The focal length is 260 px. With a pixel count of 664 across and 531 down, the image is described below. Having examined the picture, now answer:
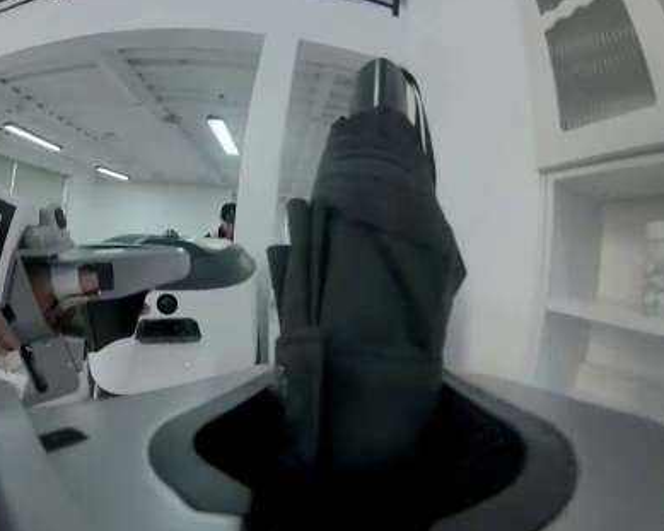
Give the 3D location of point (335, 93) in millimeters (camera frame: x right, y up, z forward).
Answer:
(1, 1750, 2278)

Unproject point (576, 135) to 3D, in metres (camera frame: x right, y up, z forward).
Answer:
(0.414, 0.215, 0.289)

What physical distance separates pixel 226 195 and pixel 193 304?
18.724ft

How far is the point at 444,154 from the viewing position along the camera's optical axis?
107.6 cm

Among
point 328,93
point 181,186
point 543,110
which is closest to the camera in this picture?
point 543,110

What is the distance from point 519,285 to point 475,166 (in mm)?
500

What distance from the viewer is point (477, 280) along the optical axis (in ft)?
2.855

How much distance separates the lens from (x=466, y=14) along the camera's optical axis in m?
0.790

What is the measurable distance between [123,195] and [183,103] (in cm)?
419.0

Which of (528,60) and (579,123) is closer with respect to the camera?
(579,123)

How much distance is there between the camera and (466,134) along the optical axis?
2.963 feet

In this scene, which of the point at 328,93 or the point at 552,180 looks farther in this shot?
the point at 328,93

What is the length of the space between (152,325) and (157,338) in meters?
0.040

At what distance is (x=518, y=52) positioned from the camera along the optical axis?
0.571 metres

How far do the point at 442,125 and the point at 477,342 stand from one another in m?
1.013

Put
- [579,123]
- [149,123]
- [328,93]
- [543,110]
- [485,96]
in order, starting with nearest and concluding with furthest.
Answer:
[579,123]
[543,110]
[485,96]
[328,93]
[149,123]

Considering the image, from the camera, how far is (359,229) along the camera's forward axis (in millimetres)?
92

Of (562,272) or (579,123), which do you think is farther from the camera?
(562,272)

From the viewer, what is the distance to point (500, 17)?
0.601m

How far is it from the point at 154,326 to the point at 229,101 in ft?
9.137

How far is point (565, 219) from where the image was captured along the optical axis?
0.376 meters

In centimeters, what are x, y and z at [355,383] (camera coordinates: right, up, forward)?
(0.7, -4.0, 8.3)

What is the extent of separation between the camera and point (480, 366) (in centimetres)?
82.6
